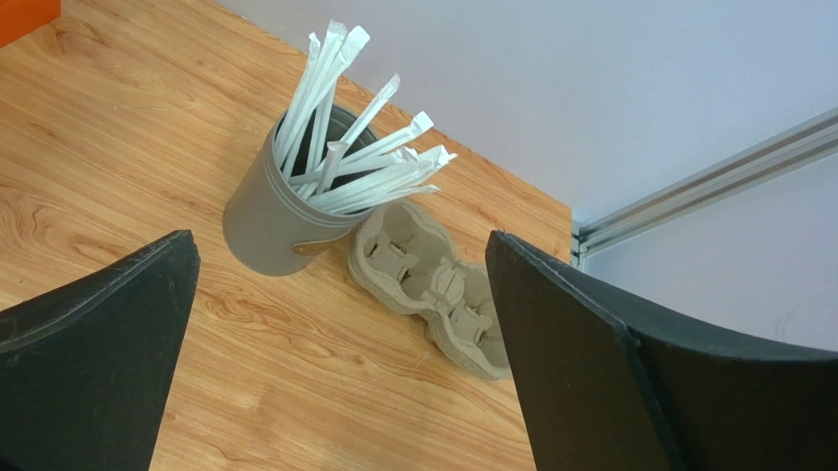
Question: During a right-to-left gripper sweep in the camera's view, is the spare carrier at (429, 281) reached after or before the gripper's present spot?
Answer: Before

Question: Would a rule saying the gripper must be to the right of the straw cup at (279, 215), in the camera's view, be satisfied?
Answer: Yes

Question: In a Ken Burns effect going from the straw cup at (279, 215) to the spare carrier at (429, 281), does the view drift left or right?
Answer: Right

